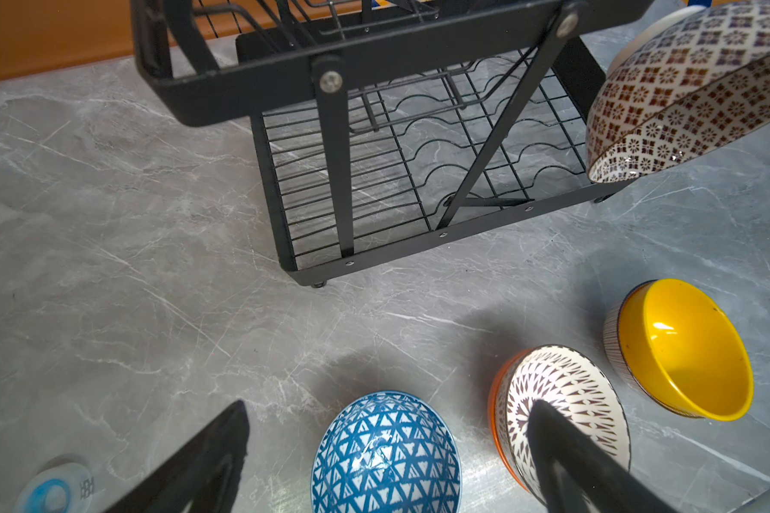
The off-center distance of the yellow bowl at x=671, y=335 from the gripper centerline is 28.3 cm to the right.
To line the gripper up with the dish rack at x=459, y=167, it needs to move 8.5 cm to the right.
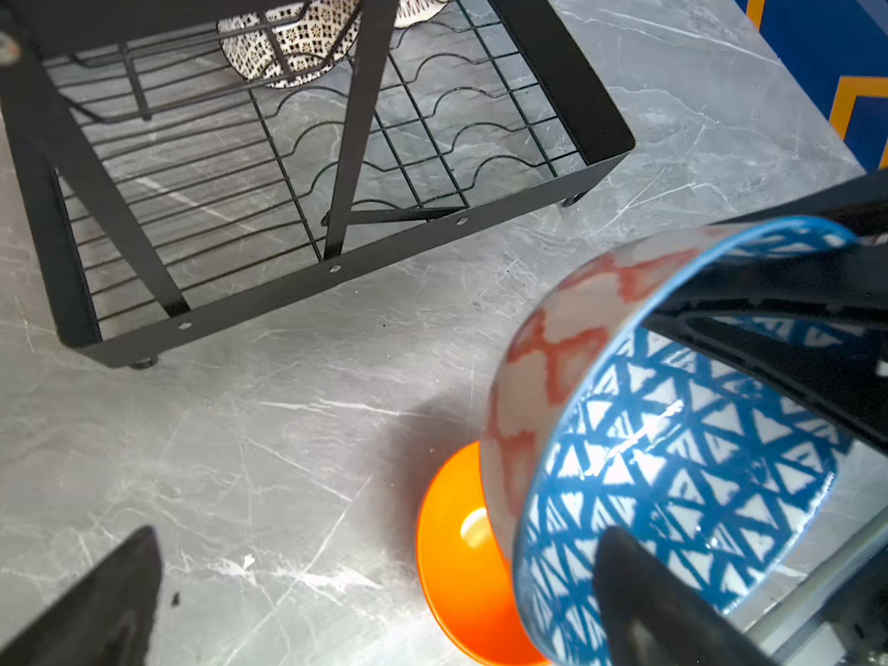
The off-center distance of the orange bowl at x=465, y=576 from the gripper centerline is 5.2 cm to the right.
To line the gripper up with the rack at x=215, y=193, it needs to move 13.0 cm to the left.
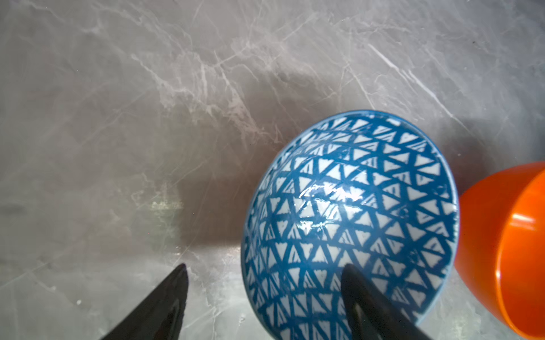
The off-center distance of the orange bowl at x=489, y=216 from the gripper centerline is 14.0 cm to the right.
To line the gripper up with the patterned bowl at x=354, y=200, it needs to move 6.2 cm to the right.
